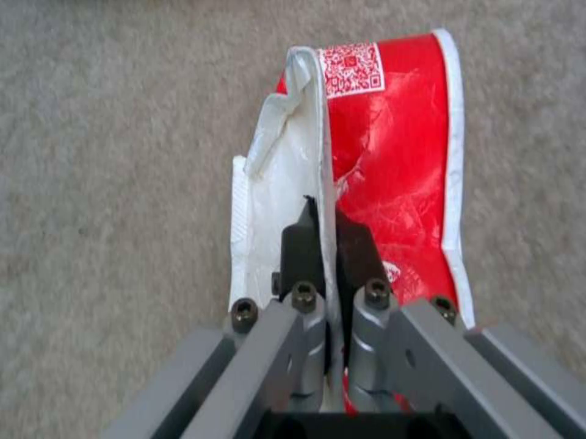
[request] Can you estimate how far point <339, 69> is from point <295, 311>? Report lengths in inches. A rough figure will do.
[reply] about 3 inches
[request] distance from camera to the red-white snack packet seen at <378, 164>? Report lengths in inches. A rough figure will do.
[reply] about 5 inches
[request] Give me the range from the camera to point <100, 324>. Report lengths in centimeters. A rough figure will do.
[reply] about 13 centimeters
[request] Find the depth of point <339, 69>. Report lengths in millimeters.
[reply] about 129 millimeters
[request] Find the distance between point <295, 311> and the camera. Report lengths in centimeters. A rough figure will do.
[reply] about 8 centimeters
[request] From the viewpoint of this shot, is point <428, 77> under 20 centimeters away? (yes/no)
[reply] yes
